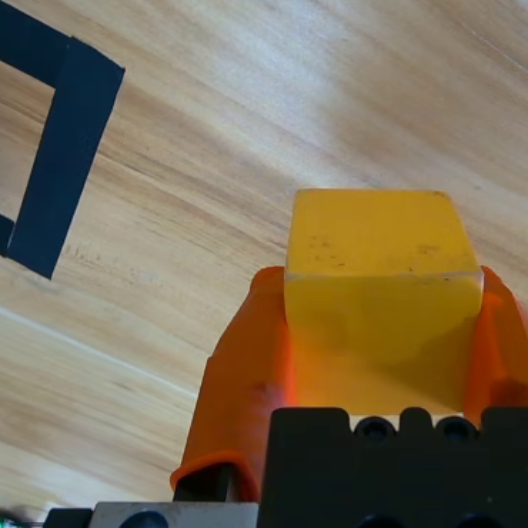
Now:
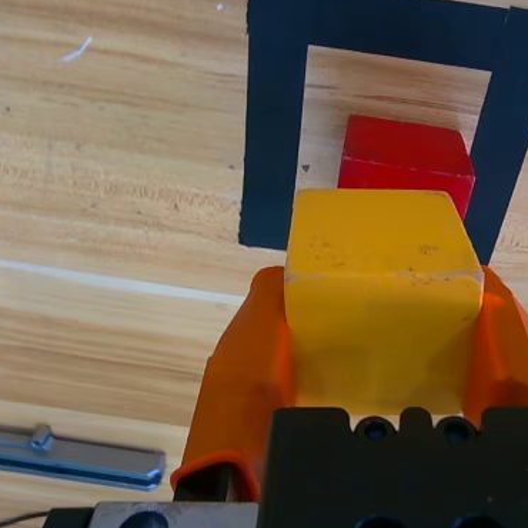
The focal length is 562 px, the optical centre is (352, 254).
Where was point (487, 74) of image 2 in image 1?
[51, 90]
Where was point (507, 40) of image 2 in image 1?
[69, 66]
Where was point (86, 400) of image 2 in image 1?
out of view
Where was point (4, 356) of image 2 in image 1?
out of view
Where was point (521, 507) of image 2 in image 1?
on the gripper
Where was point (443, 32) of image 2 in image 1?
[9, 35]
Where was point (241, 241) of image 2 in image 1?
out of view
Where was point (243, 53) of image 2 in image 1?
out of view
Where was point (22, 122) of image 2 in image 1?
out of view
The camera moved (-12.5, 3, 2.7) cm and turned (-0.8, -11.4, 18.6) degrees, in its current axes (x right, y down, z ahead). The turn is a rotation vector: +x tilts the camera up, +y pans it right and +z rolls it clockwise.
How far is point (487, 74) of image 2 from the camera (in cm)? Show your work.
In image 1: (51, 90)
Lens distortion: small
Without the rotation = (51, 90) rotated by (0.8, 11.4, -18.6) degrees = (147, 175)
Parallax in x = 147 - 487 = -340 px
Pixels from centre = 147 - 352 = -205 px
Depth = (focal length · move right - pixels from centre · move ahead) / parallax = (562 · (-12.5) - (-205) · 2.7) / (-340) = (-7025 - (-553.5)) / (-340) = -6471.5 / (-340) = 19.0 cm
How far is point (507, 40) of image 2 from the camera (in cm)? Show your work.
In image 1: (69, 66)
Lens distortion: small
Without the rotation = (69, 66) rotated by (0.8, 11.4, -18.6) degrees = (154, 148)
Parallax in x = 154 - 507 = -353 px
Pixels from centre = 154 - 352 = -198 px
Depth = (focal length · move right - pixels from centre · move ahead) / parallax = (562 · (-12.5) - (-198) · 2.7) / (-353) = (-7025 - (-534.6)) / (-353) = -6490.4 / (-353) = 18.4 cm
